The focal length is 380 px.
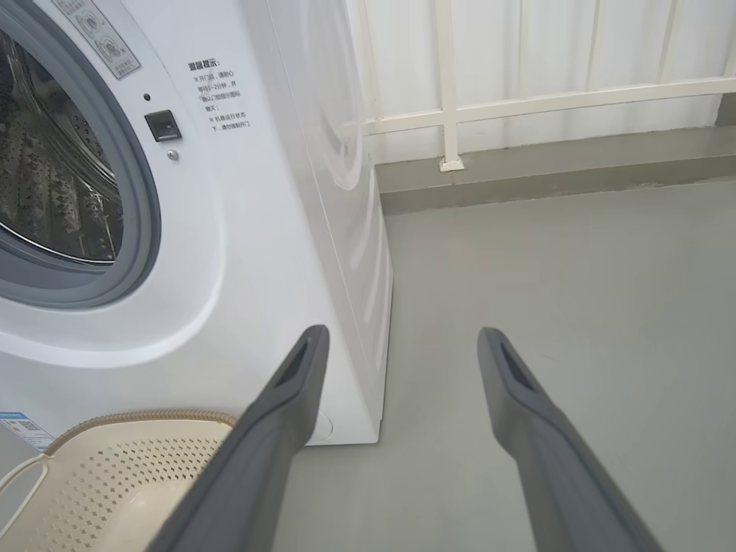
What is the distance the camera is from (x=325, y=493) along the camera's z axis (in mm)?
484

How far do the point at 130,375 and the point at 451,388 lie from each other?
42.9 cm

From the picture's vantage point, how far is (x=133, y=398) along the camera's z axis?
48.4 cm

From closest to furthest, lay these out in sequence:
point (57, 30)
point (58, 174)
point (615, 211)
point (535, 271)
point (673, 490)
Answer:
1. point (57, 30)
2. point (673, 490)
3. point (58, 174)
4. point (535, 271)
5. point (615, 211)

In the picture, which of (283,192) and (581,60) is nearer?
(283,192)

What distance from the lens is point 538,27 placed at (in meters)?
0.887

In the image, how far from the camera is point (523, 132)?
3.562ft

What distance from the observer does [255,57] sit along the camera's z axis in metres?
0.248

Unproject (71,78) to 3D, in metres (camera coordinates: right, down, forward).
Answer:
(-0.216, -0.144, 0.275)

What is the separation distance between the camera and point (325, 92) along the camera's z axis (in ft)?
1.296

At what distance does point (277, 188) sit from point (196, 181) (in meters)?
0.075

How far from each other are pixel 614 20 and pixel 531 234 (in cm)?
57.5

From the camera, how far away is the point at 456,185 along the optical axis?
3.249 feet

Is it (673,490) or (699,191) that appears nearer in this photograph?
(673,490)

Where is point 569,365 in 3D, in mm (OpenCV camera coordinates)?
(310, 138, 558)

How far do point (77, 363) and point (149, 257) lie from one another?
0.201 meters

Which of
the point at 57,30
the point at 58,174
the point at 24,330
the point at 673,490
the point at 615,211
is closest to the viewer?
the point at 57,30

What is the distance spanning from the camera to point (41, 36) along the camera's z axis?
26.2cm

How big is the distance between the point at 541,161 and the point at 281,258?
93.5cm

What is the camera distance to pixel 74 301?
1.373 ft

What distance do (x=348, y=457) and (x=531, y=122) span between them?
40.49 inches

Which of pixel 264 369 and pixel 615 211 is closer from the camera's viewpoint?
pixel 264 369

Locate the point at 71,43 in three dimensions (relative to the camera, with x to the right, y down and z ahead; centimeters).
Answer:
(-21.1, -16.5, 26.6)
